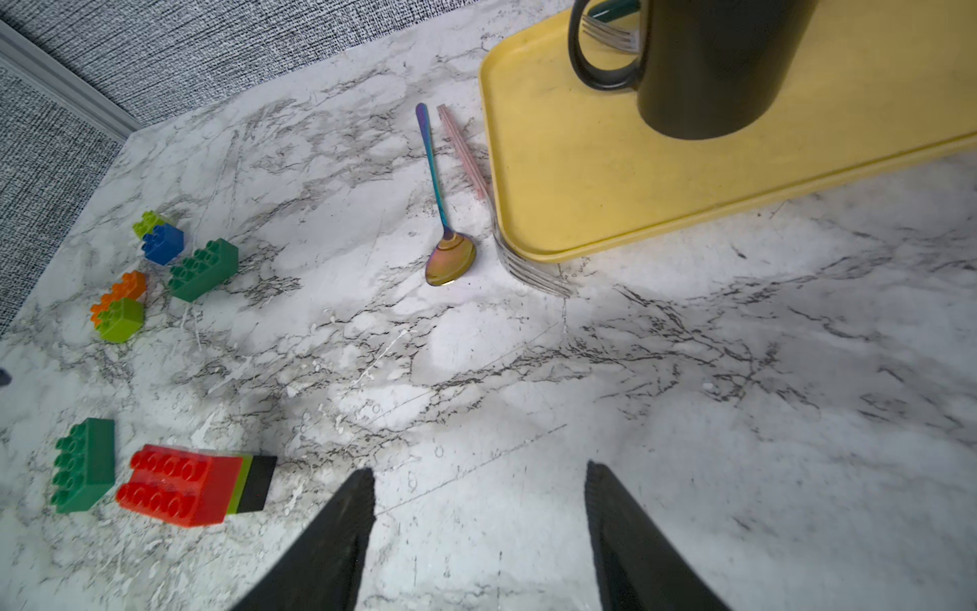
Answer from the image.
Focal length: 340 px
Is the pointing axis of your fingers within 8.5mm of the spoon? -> no
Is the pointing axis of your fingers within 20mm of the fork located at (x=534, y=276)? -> no
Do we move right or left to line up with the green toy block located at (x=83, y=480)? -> Left, judging by the image.
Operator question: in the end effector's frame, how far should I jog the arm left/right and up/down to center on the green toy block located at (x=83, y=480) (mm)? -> You'd move 323mm left and 163mm down.
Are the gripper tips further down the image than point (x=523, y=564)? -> No.
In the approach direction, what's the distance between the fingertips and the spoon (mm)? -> Approximately 162mm.
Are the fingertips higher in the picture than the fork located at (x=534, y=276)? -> No.
